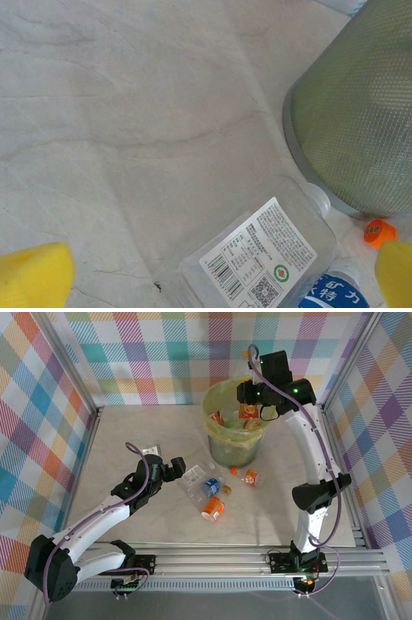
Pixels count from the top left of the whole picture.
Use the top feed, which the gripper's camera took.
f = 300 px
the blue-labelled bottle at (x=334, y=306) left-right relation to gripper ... Right
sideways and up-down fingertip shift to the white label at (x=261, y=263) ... Right 2.9 cm, down 10.5 cm
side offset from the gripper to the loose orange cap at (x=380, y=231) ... Right 16.7 cm
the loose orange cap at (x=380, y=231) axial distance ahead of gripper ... 17.6 cm
